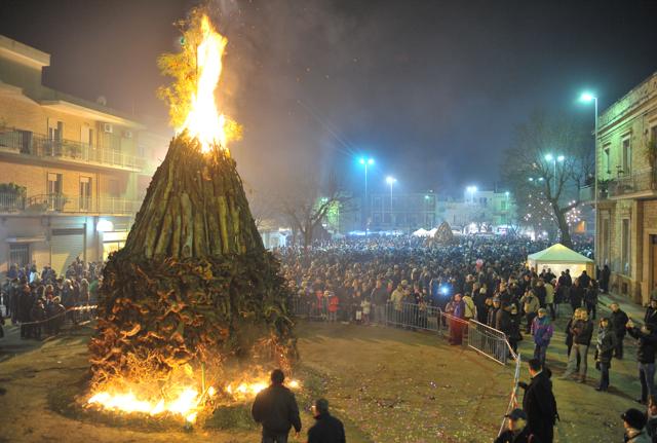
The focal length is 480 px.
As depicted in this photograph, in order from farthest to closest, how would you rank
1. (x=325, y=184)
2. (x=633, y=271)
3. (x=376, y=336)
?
(x=325, y=184) > (x=633, y=271) > (x=376, y=336)

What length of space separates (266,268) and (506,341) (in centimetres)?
690

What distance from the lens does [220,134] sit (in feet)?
37.0

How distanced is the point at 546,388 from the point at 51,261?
3007cm

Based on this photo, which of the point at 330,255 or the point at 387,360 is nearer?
the point at 387,360

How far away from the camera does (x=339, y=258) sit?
1072 inches

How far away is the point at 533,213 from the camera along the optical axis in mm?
61156

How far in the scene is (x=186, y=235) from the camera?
9.84m

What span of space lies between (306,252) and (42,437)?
22810 millimetres

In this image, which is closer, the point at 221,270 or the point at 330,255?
the point at 221,270

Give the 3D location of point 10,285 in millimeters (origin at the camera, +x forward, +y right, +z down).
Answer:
(19297, -12749, 2554)

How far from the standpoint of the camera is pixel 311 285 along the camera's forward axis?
20016 millimetres

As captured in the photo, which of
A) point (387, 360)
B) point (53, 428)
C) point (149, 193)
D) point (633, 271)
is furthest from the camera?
point (633, 271)

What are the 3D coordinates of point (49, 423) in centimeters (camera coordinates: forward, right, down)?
(880, -510, 370)

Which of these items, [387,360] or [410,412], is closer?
[410,412]

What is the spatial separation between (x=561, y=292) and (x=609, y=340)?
434 inches

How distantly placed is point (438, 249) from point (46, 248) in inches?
1067

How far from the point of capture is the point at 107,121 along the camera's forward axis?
113 ft

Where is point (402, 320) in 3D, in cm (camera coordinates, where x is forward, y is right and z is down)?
(1783, 276, 365)

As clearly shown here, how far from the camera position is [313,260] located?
26781 mm

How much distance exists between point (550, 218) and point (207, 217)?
6210 centimetres

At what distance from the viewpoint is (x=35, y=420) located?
8.95 metres

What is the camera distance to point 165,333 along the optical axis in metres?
9.27
